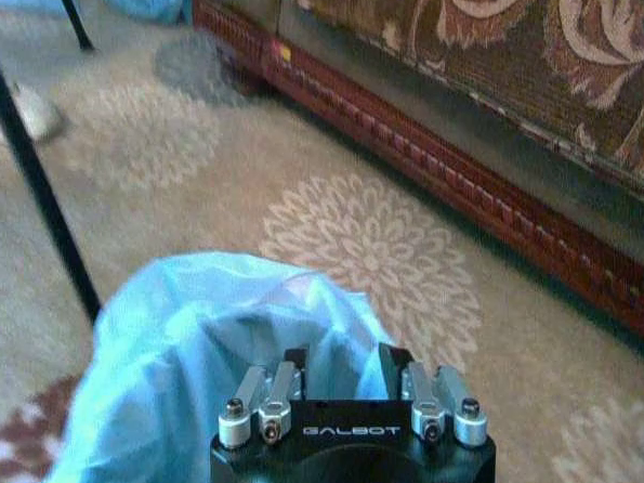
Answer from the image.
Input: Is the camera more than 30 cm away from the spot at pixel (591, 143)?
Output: Yes.
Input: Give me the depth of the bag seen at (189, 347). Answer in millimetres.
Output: It's 225 mm away.
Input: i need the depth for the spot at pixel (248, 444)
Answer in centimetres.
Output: 12.9 cm or so.
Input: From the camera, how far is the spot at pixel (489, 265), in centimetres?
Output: 76.6 cm.
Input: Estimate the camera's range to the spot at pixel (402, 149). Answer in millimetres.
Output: About 750 mm.
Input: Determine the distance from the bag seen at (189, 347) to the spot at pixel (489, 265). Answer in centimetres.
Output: approx 70.4 cm
